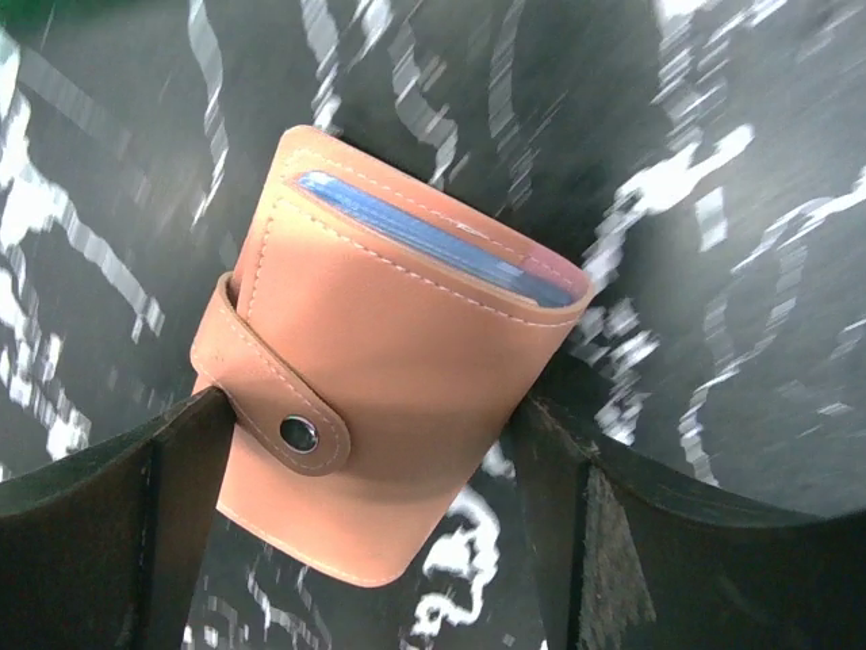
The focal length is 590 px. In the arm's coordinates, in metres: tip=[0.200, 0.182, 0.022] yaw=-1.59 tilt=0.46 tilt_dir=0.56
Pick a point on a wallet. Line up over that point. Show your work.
Wallet: pixel (391, 314)
Where the gripper would land: (367, 400)
Offset right in the picture ≈ 0.011 m
Offset up in the picture ≈ 0.034 m
Picture right, in the arm's axes = (cos(yaw), sin(yaw)) = (cos(-1.59), sin(-1.59)) = (-0.019, -1.000)
Picture up, in the arm's axes = (-sin(yaw), cos(yaw)) = (1.000, -0.019)
Move = offset right × picture right + offset up × picture up = 0.011 × (-0.019, -1.000) + 0.034 × (1.000, -0.019) = (0.034, -0.012) m
New position = tip + move = (0.200, 0.182) + (0.034, -0.012) = (0.234, 0.170) m
Length of the move = √(0.034² + (-0.012)²) = 0.036 m
Lined up before moving (within 0.02 m)? 0.036 ≥ 0.02, so no
